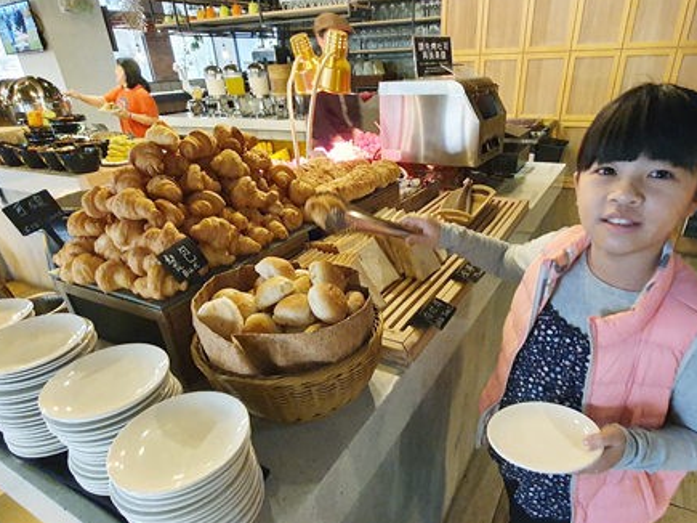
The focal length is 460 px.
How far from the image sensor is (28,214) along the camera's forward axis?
1.46 meters

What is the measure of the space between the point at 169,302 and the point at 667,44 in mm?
5299

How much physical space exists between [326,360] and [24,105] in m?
4.78

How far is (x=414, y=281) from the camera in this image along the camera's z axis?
1569 millimetres

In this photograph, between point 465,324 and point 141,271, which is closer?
point 141,271

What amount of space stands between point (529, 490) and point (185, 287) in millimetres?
1080

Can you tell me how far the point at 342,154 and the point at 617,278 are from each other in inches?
68.5

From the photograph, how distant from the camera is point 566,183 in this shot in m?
5.16

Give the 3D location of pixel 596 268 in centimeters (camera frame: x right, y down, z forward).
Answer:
(56, 2, 100)

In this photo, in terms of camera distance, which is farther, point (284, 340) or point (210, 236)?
point (210, 236)

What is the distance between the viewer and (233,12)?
753 cm

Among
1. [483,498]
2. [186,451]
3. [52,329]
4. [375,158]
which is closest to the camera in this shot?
[186,451]

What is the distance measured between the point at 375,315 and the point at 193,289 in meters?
0.49

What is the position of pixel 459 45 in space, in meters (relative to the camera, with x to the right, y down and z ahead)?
(1.30, -2.43, 5.55)

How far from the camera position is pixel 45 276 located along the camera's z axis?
4294 millimetres

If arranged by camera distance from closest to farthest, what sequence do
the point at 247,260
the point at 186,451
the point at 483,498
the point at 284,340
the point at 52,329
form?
the point at 186,451 → the point at 284,340 → the point at 52,329 → the point at 247,260 → the point at 483,498

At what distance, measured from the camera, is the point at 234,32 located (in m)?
9.10

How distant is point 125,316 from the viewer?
4.14ft

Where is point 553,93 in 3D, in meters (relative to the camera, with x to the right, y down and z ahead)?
(2.28, -1.81, 5.17)

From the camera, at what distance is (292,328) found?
0.95m

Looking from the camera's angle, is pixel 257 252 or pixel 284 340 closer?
pixel 284 340

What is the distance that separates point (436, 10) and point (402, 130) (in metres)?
5.00

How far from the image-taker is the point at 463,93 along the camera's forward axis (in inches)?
89.1
